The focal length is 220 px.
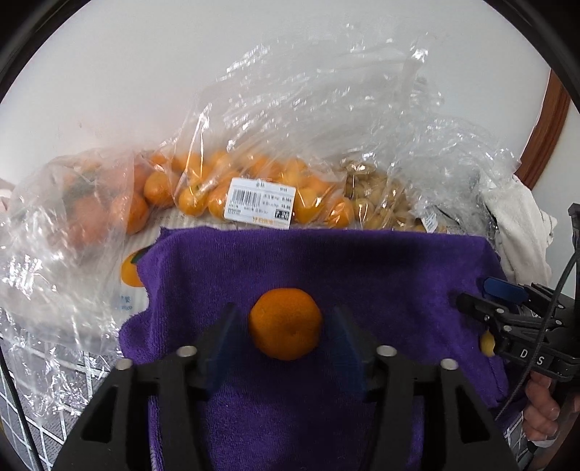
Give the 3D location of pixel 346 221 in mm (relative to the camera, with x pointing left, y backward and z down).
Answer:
(-56, -200, -27)

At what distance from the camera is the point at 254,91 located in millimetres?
163

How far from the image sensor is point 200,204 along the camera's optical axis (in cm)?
18.2

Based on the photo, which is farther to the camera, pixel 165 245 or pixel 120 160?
pixel 120 160

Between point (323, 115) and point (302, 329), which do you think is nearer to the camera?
point (302, 329)

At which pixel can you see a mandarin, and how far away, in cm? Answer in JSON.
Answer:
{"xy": [285, 328], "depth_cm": 10.4}

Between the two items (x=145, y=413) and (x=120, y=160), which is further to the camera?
(x=120, y=160)

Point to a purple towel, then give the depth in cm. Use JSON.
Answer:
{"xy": [326, 261], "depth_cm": 15.7}

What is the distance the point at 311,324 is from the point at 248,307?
4.7 cm

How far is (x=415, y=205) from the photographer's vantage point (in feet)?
0.63

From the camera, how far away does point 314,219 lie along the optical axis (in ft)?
0.63

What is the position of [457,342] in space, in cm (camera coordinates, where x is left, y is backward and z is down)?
(-15.1, -13.9, 8.1)

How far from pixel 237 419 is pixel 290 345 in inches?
2.33

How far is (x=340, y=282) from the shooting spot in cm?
16.2

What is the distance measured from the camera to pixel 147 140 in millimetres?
192

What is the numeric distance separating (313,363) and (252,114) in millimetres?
208

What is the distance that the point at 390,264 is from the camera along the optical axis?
0.17m

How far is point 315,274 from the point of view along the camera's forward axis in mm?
158

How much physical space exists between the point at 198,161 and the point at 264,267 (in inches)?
4.57
